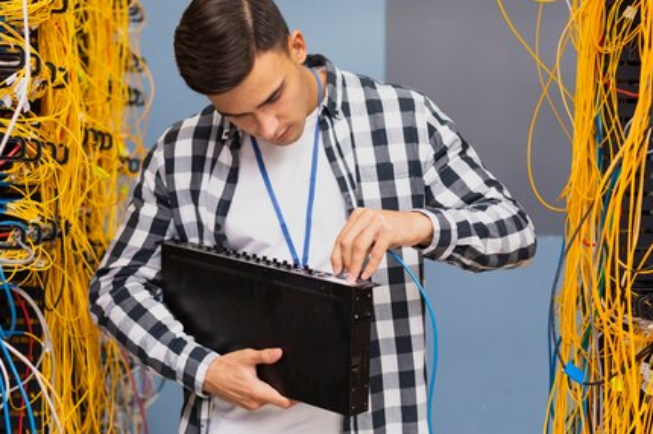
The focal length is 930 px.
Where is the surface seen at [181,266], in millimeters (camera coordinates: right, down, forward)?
(-231, 79, 1482)

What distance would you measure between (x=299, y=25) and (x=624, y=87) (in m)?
1.34

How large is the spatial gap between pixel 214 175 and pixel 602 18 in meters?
0.78

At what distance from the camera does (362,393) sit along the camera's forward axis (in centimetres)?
128

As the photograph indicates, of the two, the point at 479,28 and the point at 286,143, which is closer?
the point at 286,143

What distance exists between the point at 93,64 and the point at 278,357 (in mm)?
1171

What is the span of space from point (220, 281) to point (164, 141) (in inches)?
12.0

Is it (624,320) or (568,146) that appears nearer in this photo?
(624,320)

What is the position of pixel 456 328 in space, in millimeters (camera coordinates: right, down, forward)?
(397, 342, 2862)

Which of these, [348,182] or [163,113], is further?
[163,113]

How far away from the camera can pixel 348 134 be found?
151 cm

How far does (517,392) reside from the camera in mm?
2872

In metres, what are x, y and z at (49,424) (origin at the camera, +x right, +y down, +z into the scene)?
(-0.56, 0.42, 1.86)

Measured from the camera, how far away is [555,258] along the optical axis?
113 inches

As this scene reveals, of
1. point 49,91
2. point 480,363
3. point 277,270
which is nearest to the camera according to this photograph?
point 277,270

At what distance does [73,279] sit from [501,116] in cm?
146

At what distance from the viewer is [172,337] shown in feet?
4.79

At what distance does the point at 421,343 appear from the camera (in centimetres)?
152

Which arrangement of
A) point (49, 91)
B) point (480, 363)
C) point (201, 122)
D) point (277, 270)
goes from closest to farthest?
point (277, 270) < point (201, 122) < point (49, 91) < point (480, 363)

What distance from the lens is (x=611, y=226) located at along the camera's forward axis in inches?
65.6

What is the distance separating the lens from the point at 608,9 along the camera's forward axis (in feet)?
5.81

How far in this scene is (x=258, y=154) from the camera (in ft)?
4.98

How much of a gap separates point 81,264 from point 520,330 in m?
1.42
